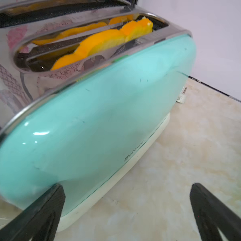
shift to point the fingers at the mint-and-chrome toaster at 87,129 ... left by 2 centimetres, up by 4 centimetres
shift to point the fingers at the flat orange slice at 101,41 ... left by 2 centimetres, up by 9 centimetres
forward gap from fingertips along the gripper's pointing direction to the flat orange slice at 101,41 ... 6 centimetres
